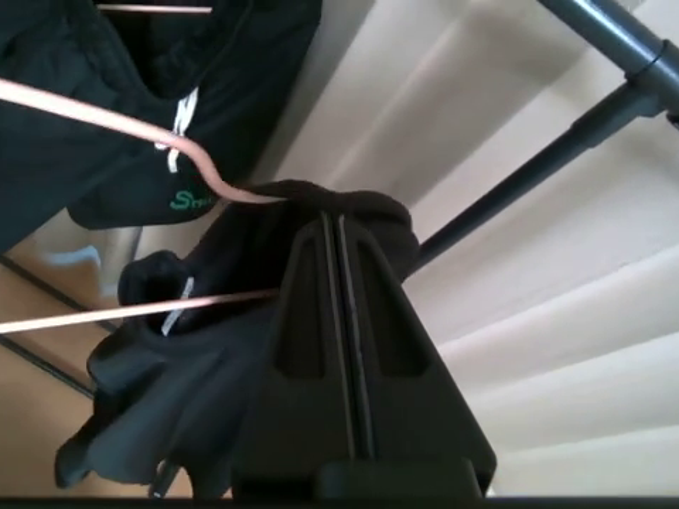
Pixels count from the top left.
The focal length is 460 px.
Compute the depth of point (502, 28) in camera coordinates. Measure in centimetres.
Close to 50.2 centimetres.
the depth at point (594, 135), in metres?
I'd say 0.329 metres.
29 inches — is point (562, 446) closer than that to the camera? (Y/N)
N
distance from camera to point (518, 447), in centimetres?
Approximately 106.1 centimetres.
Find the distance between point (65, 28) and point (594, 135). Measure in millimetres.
I get 405 millimetres.
